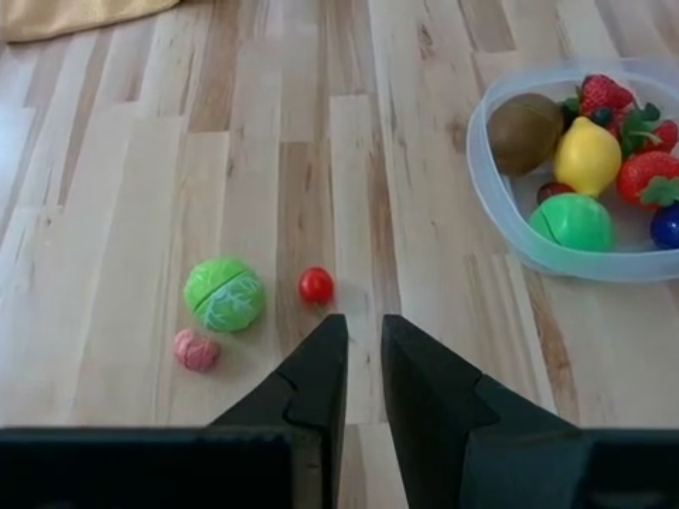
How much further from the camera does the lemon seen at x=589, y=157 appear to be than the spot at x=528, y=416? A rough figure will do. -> roughly 10 inches
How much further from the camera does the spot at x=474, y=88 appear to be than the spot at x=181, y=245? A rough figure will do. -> roughly 2 inches
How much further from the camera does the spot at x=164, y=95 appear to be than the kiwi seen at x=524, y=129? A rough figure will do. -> roughly 4 inches
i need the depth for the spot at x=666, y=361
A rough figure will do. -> roughly 11 inches
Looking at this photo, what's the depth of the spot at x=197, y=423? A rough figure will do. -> roughly 11 inches
